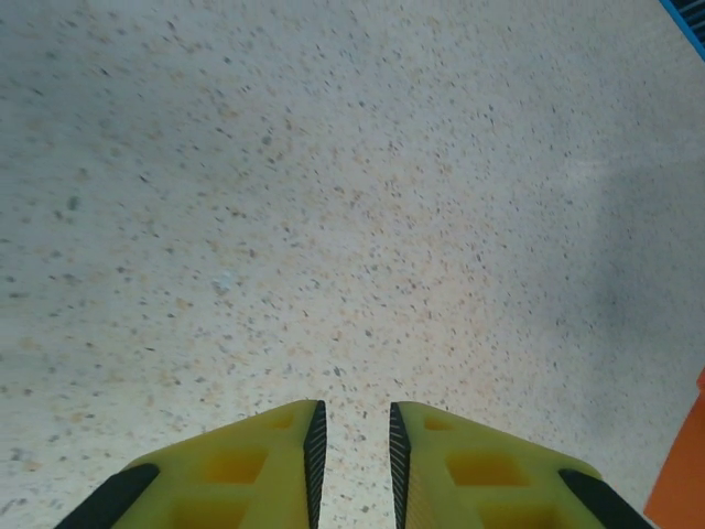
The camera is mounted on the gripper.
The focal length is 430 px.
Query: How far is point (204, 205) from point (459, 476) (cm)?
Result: about 15.4 cm
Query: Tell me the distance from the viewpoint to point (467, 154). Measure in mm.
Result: about 279 mm
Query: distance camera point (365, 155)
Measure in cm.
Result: about 23.5 cm
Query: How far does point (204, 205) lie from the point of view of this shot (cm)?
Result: about 18.6 cm
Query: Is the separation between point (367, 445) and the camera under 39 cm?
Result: yes
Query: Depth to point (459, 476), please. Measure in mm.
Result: about 71 mm
